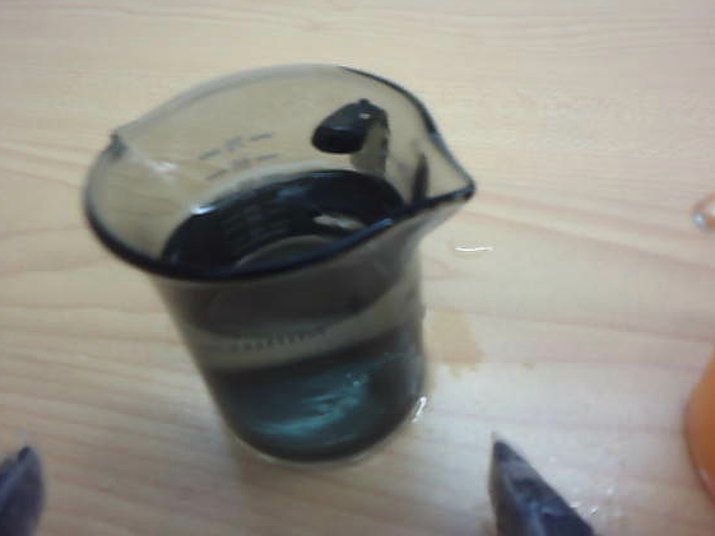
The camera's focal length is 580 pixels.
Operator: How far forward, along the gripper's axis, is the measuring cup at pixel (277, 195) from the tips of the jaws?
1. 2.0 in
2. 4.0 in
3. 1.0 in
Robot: 1. 2.0 in
